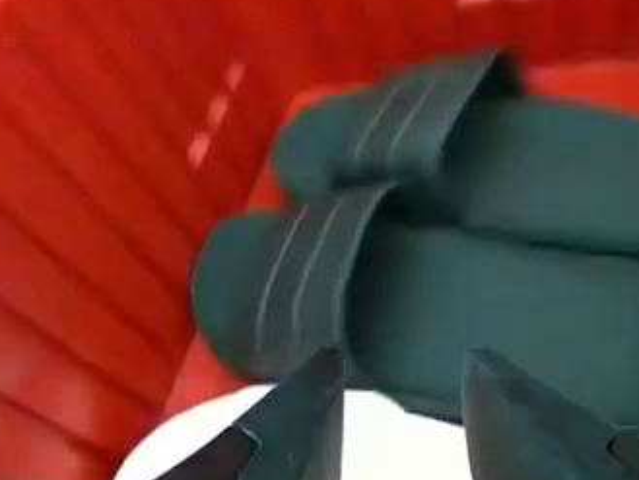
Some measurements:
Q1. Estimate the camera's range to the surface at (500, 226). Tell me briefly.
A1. About 297 mm from the camera.

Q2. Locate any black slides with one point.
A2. (498, 306)

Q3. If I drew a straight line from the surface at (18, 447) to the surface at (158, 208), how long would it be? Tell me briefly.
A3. ~136 mm

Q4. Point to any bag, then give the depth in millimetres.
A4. This photo doesn't show any bag.

